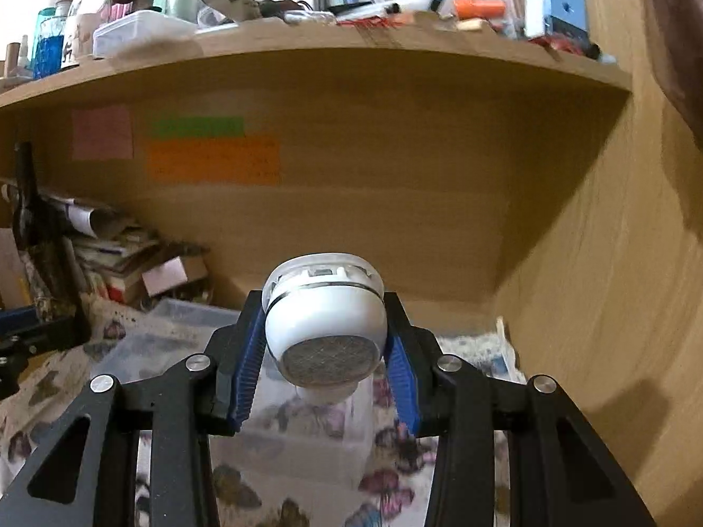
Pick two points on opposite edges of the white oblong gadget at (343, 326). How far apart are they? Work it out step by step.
Real size: about 3.7 cm
Edges: (265, 333), (386, 323)
Size in the image = sqrt((386 - 265)^2 + (333 - 323)^2) = 121 px
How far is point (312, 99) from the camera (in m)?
0.39
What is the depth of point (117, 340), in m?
0.37
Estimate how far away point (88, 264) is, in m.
0.36
